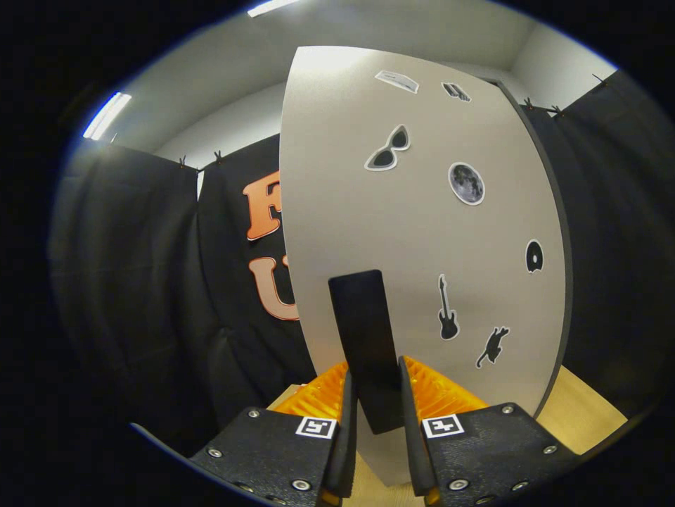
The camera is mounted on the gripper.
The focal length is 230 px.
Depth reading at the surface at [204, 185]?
106.9 cm
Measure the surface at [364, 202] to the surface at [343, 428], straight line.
14.7 cm
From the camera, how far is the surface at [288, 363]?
86.2 cm
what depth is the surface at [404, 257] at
15.3 cm
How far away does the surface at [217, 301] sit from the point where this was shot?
96.6 cm
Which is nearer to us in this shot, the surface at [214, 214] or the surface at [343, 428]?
the surface at [343, 428]
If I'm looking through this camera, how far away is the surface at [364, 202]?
15.1 cm
